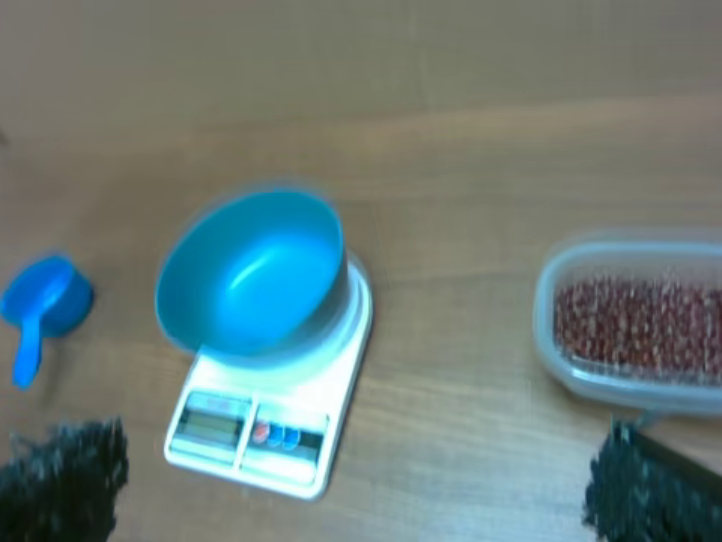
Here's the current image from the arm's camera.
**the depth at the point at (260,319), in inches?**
approximately 17.4 in

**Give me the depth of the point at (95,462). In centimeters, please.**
approximately 8.4 cm

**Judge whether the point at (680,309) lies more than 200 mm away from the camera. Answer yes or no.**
yes

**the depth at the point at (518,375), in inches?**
approximately 15.3 in

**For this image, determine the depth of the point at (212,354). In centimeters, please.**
approximately 35.8 cm

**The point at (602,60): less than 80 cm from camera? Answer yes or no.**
yes

